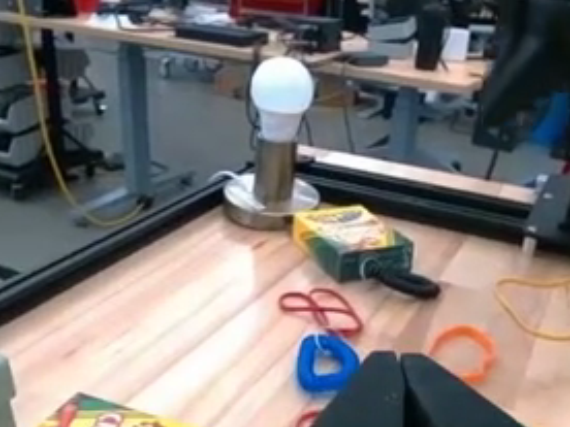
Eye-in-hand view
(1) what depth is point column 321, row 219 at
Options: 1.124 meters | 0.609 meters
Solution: 0.609 meters
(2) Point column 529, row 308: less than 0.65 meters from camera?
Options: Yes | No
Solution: Yes
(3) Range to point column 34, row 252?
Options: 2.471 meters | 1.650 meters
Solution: 2.471 meters
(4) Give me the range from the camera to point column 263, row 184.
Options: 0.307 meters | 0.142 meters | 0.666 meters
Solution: 0.666 meters
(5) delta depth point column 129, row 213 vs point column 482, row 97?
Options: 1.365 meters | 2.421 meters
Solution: 2.421 meters
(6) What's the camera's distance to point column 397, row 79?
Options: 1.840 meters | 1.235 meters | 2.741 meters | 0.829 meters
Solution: 1.840 meters
